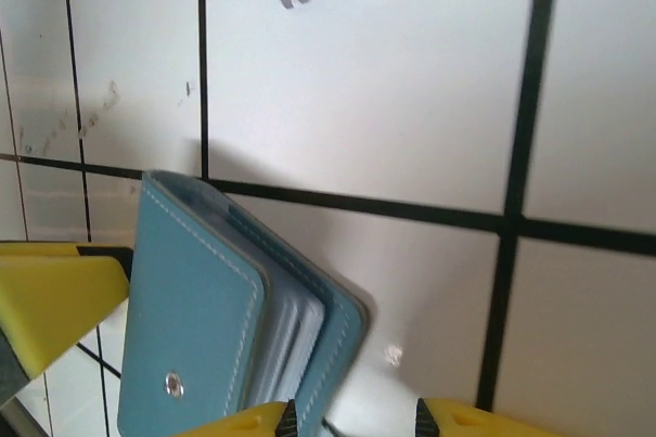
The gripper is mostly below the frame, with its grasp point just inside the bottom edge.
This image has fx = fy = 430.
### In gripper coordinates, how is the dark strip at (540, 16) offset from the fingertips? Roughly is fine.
Using the gripper's own axes, the move from the fingertips to the dark strip at (540, 16) is 0.03 meters to the right, 0.08 meters up and 0.02 meters forward.

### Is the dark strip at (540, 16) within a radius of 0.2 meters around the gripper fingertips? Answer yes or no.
yes

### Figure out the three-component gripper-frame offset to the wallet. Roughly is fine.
0.03 meters to the left, 0.01 meters up and 0.02 meters forward, relative to the hand.

